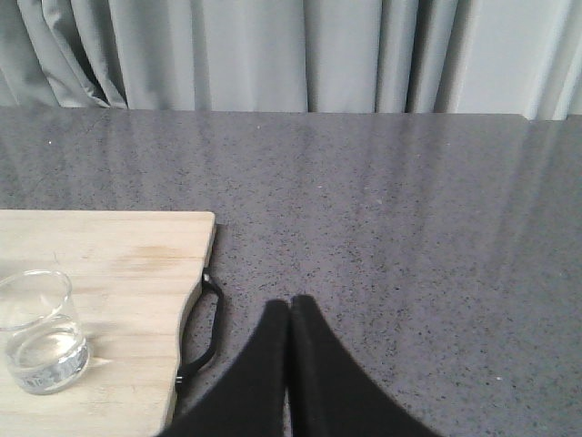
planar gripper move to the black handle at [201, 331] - 69 mm to the left, 136 mm down
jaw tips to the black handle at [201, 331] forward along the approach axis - 187 mm
